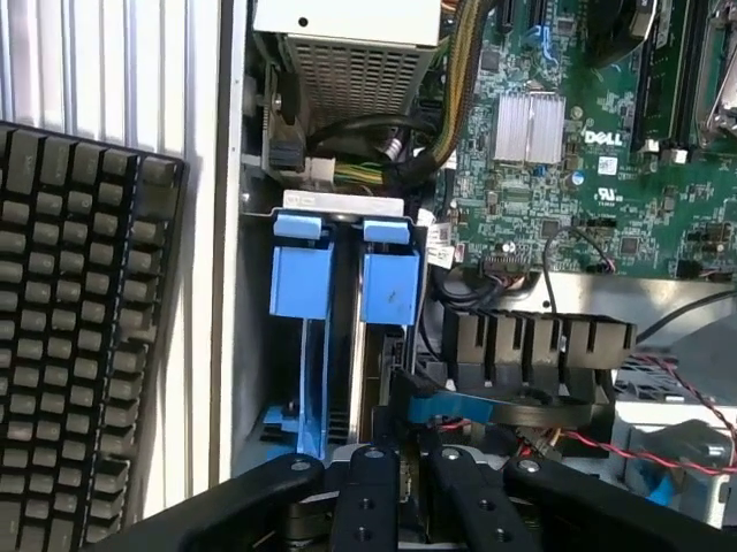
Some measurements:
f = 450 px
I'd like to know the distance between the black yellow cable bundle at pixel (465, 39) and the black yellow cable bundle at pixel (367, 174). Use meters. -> 0.079 meters
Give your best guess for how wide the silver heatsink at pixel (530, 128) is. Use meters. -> 0.044 meters
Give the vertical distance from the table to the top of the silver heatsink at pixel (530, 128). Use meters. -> 0.023 meters
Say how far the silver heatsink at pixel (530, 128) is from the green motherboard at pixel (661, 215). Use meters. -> 0.114 meters
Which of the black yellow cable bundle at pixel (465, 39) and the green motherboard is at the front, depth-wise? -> the black yellow cable bundle
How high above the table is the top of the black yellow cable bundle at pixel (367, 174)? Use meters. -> 0.095 meters
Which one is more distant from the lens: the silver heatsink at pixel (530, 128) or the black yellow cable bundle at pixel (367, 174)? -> the silver heatsink
